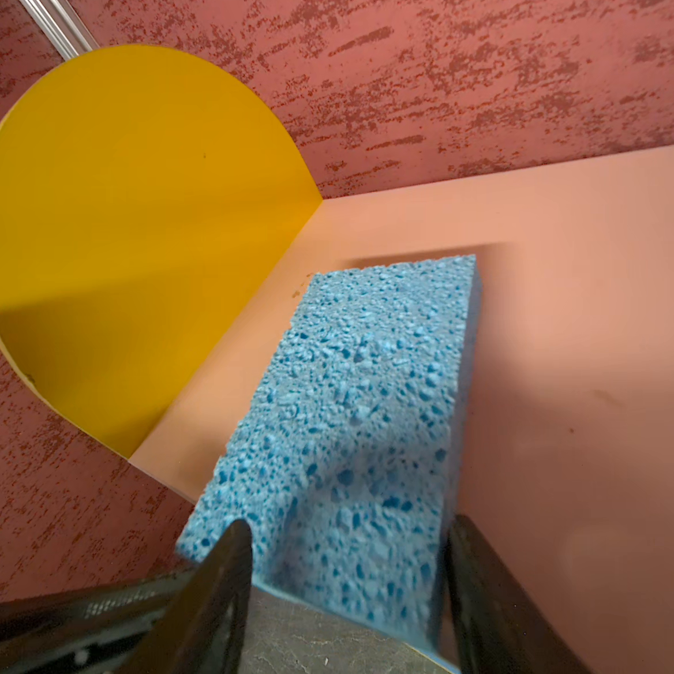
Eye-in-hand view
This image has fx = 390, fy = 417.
Input: State the gripper-frame displacement from the fingertips to the blue sponge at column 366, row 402. Reply in plain English.
Output: To get to the blue sponge: 0.8 centimeters to the right, 1.2 centimeters up and 3.5 centimeters forward.
